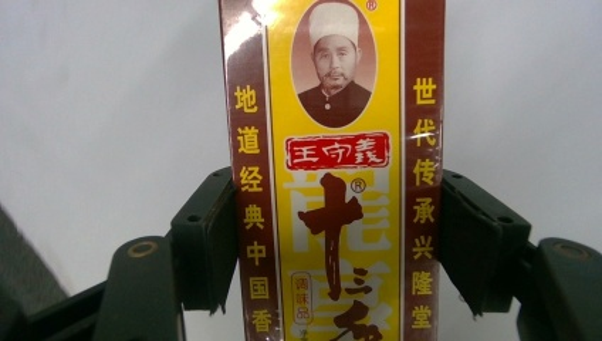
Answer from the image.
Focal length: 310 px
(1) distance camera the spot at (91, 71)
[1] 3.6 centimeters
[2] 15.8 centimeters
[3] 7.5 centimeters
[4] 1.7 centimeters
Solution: 2
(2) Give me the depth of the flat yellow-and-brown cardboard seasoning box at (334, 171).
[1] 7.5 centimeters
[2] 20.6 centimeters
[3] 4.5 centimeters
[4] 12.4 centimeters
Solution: 1
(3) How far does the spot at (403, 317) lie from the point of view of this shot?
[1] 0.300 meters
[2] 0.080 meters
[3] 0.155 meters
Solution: 2
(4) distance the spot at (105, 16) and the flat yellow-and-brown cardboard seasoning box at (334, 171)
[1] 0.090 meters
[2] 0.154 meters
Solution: 2
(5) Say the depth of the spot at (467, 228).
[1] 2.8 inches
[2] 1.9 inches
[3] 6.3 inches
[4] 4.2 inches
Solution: 1
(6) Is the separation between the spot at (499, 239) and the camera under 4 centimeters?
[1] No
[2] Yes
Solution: 1
